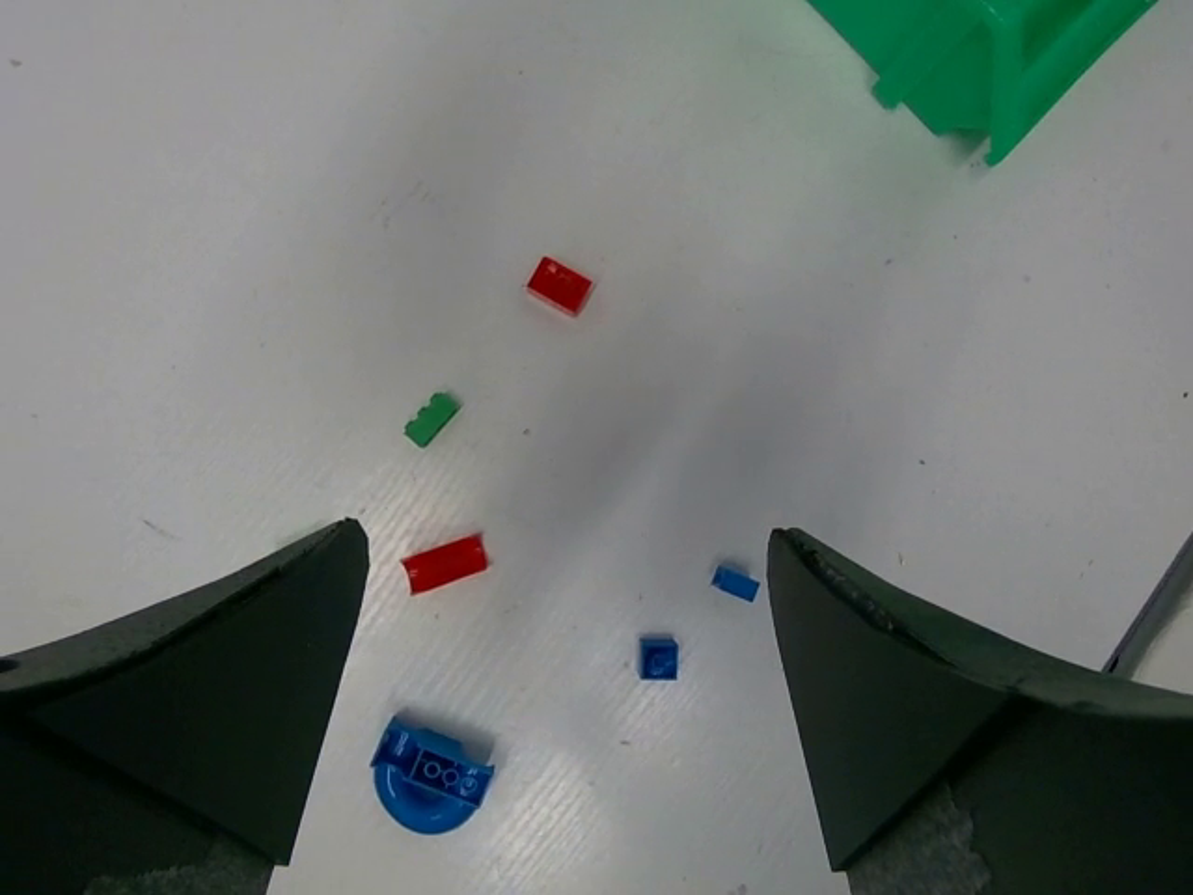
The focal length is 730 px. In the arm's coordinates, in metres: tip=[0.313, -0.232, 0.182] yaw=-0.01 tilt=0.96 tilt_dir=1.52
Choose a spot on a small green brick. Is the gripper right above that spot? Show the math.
Small green brick: at (440, 409)
Spot straight below the gripper: (558, 522)
Gap right in the picture ≈ -0.051 m
Gap up in the picture ≈ 0.047 m
Picture right, in the arm's axes = (cos(yaw), sin(yaw)) = (cos(-0.01), sin(-0.01)) = (1.000, -0.010)
Picture up, in the arm's axes = (-sin(yaw), cos(yaw)) = (0.010, 1.000)
Move = gap right × picture right + gap up × picture up = -0.051 × (1.000, -0.010) + 0.047 × (0.010, 1.000) = (-0.051, 0.048) m
New position = tip + move = (0.313, -0.232) + (-0.051, 0.048) = (0.262, -0.184) m
Length of the move = √((-0.051)² + 0.048²) = 0.070 m
Lined up (within 0.02 m)? 0.070 ≥ 0.02, so no
